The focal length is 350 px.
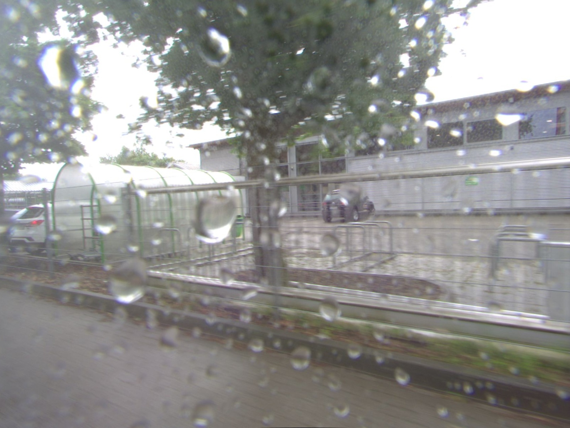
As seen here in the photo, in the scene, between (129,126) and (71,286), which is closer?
(129,126)

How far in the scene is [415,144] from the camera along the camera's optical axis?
5.21 metres

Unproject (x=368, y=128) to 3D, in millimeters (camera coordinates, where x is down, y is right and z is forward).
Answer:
(-849, 860, 3580)

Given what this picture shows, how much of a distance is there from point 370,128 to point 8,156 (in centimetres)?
912

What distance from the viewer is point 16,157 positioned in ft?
31.4

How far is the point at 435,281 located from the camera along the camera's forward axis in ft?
16.6

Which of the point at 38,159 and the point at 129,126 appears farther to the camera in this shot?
the point at 38,159

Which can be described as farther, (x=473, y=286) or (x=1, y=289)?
(x=1, y=289)

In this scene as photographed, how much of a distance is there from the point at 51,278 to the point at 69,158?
15.4 feet

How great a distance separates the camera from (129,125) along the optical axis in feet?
14.2

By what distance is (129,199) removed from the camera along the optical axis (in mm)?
5039

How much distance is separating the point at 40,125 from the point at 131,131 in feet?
21.3

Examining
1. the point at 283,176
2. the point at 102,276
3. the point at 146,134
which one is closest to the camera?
the point at 283,176

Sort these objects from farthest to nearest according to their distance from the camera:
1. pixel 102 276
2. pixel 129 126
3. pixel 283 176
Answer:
pixel 102 276 > pixel 129 126 > pixel 283 176

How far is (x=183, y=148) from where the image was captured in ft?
18.5

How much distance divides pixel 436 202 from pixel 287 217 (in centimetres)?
140

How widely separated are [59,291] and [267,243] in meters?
3.74

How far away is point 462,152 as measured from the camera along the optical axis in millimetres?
20951

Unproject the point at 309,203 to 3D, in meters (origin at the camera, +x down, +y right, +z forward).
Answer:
(-0.10, 0.26, 3.59)

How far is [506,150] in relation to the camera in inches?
773

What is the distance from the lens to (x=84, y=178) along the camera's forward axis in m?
9.86

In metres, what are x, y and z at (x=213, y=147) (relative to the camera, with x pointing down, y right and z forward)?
(-5.92, -6.62, 33.02)

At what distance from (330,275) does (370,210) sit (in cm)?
318
